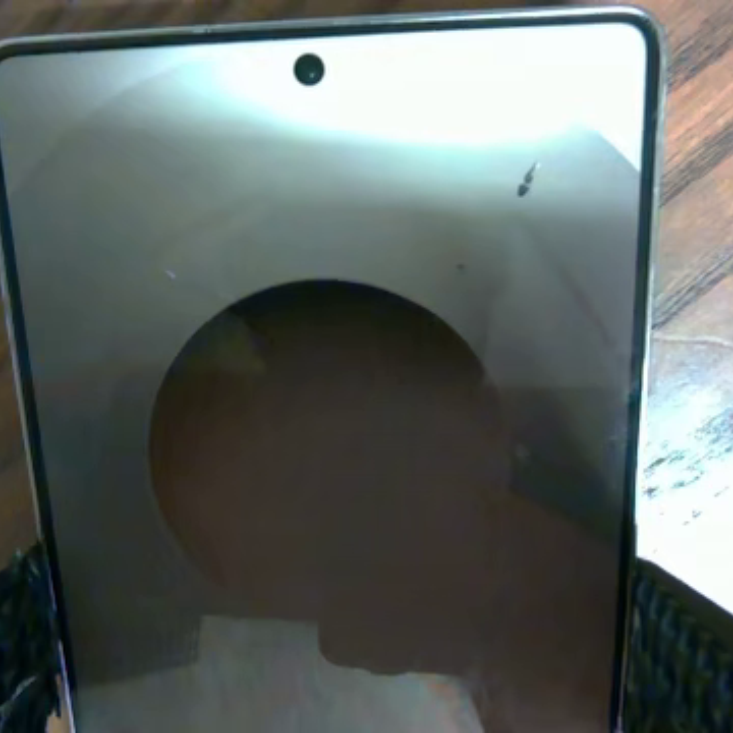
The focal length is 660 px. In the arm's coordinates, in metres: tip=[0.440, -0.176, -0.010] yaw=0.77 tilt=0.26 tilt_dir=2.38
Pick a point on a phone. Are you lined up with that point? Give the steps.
Phone: pixel (328, 410)
Where the gripper would land: (336, 601)
Offset right in the picture ≈ -0.001 m
Offset up in the picture ≈ 0.032 m
Picture right, in the arm's axes = (cos(yaw), sin(yaw)) = (cos(0.77), sin(0.77)) = (0.718, 0.696)
Picture up, in the arm's axes = (-sin(yaw), cos(yaw)) = (-0.696, 0.718)
Move = offset right × picture right + offset up × picture up = -0.001 × (0.718, 0.696) + 0.032 × (-0.696, 0.718) = (-0.023, 0.022) m
New position = tip + move = (0.440, -0.176) + (-0.023, 0.022) = (0.417, -0.154) m
Distance to move = √((-0.023)² + 0.022²) = 0.032 m
Lined up (within 0.02 m)? 0.032 ≥ 0.02, so no
